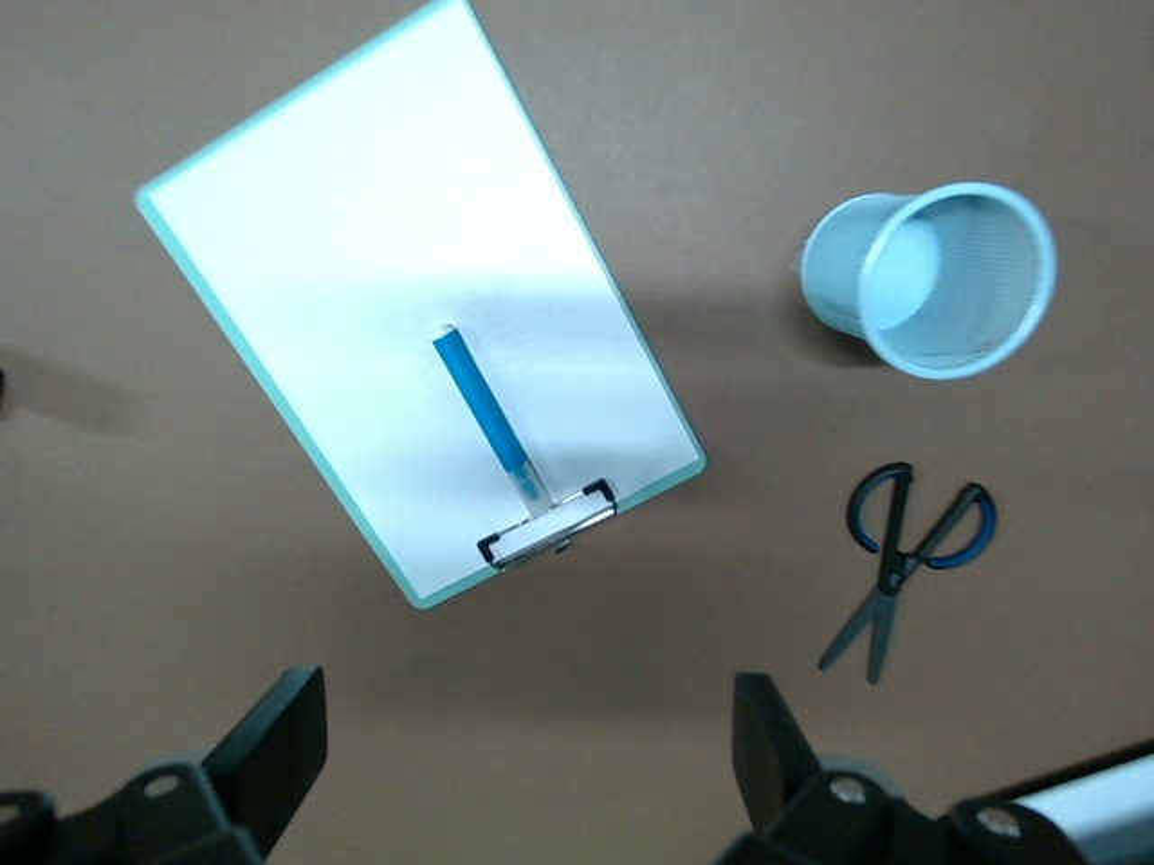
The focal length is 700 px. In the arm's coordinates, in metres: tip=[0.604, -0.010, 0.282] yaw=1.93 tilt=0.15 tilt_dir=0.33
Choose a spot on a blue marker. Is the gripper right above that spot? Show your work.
Blue marker: pixel (451, 346)
Where the gripper would land: (561, 412)
Offset right in the image ≈ -0.064 m
Offset up in the image ≈ 0.044 m
Image right, in the arm's axes = (cos(yaw), sin(yaw)) = (cos(1.93), sin(1.93)) = (-0.352, 0.936)
Image up, in the arm's axes = (-sin(yaw), cos(yaw)) = (-0.936, -0.352)
Move = offset right × image right + offset up × image up = -0.064 × (-0.352, 0.936) + 0.044 × (-0.936, -0.352) = (-0.019, -0.075) m
Target = tip + move = (0.604, -0.010) + (-0.019, -0.075) = (0.585, -0.085) m
Distance to move = √((-0.019)² + (-0.075)²) = 0.077 m
Lined up (within 0.02 m)? 0.077 ≥ 0.02, so no
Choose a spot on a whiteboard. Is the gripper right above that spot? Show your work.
Whiteboard: pixel (390, 206)
Where the gripper would land: (561, 412)
Offset right in the image ≈ -0.097 m
Offset up in the image ≈ 0.125 m
Image right, in the arm's axes = (cos(yaw), sin(yaw)) = (cos(1.93), sin(1.93)) = (-0.352, 0.936)
Image up, in the arm's axes = (-sin(yaw), cos(yaw)) = (-0.936, -0.352)
Move = offset right × image right + offset up × image up = -0.097 × (-0.352, 0.936) + 0.125 × (-0.936, -0.352) = (-0.083, -0.135) m
Target = tip + move = (0.604, -0.010) + (-0.083, -0.135) = (0.521, -0.145) m
Distance to move = √((-0.083)² + (-0.135)²) = 0.158 m
Lined up (within 0.02 m)? 0.158 ≥ 0.02, so no
